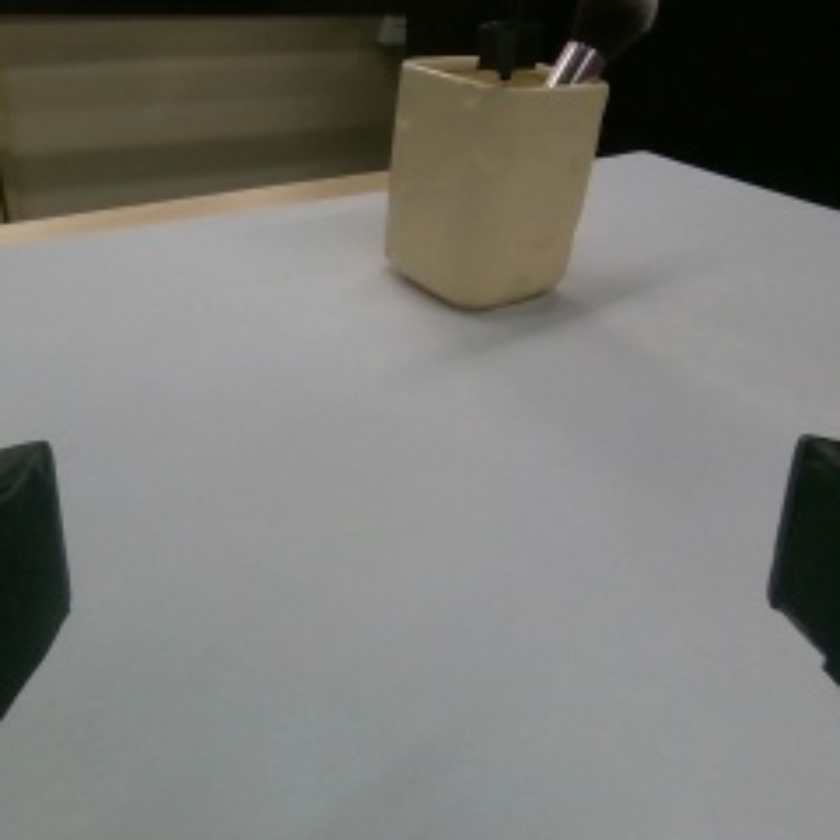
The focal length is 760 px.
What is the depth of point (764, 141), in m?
1.052
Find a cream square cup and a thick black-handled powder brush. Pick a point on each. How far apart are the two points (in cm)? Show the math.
Cream square cup: pixel (495, 141), depth ≈ 33.7 cm
Thick black-handled powder brush: pixel (607, 40), depth ≈ 35.2 cm
Difference across the image ≈ 7.8 cm
Depth difference = 35.2 - 33.7 = 1.5 cm
Distance = √(difference across the image² + depth difference²) = √(7.8² + 1.5²) = 7.9 cm
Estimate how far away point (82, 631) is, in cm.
20.4
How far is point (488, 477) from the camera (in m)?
0.276
